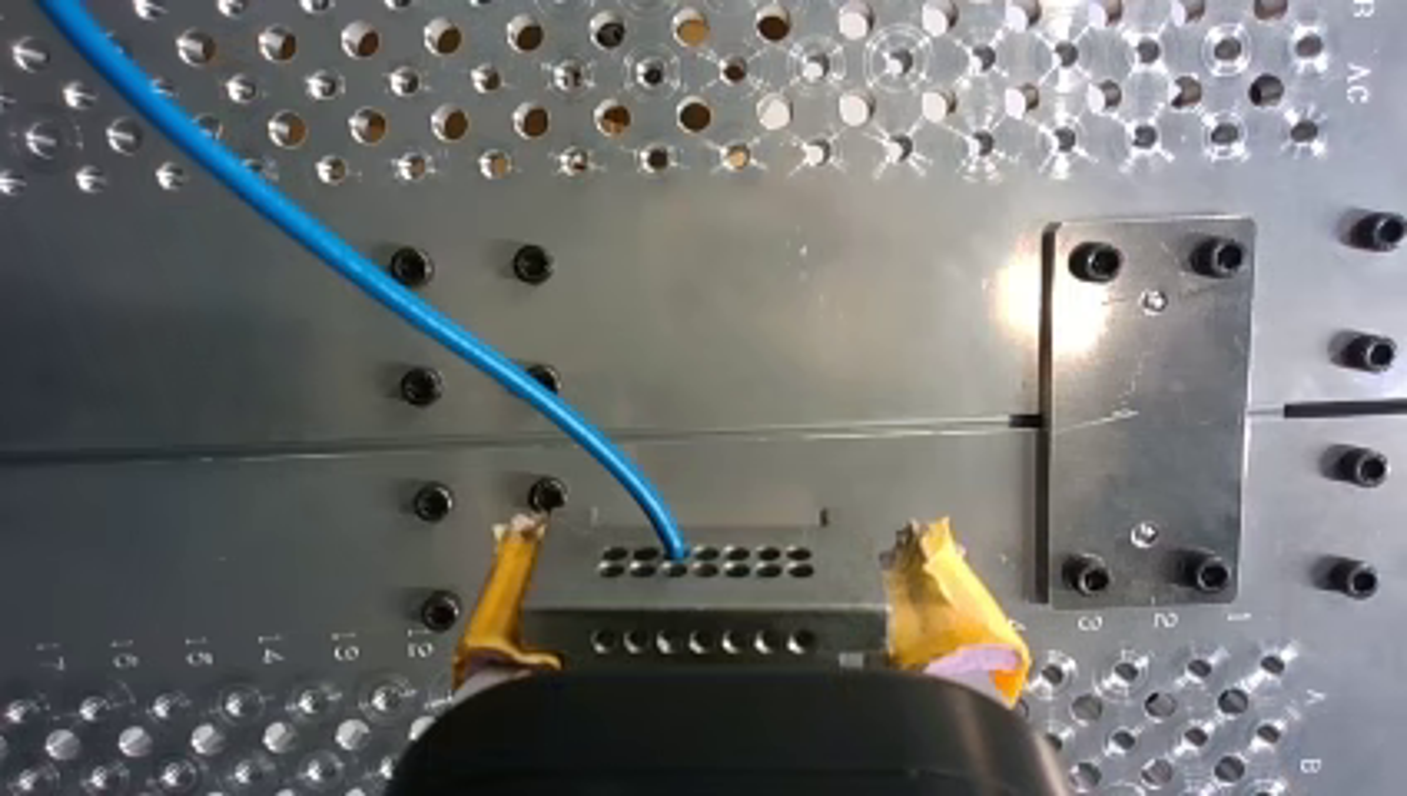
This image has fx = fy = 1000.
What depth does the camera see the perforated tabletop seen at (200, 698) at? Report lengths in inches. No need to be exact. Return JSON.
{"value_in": 11}

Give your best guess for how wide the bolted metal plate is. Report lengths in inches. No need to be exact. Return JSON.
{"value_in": 2}

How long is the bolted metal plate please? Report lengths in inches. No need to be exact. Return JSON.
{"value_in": 4}

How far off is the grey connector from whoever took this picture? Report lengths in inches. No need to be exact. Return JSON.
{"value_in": 4}

